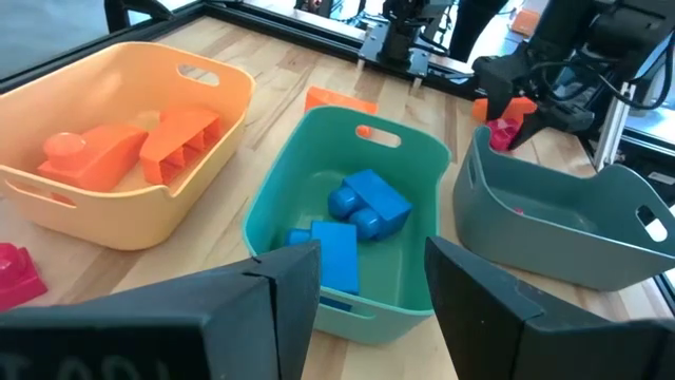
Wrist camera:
In the gripper frame, the vertical correction needed to align with the red block @ column 22, row 285 is eight centimetres down.
Horizontally, the green tray @ column 327, row 153 is offset from the gripper to the left.
In the pointing direction, the distance still to close between the jaws and the red block @ column 22, row 285 is nine centimetres.
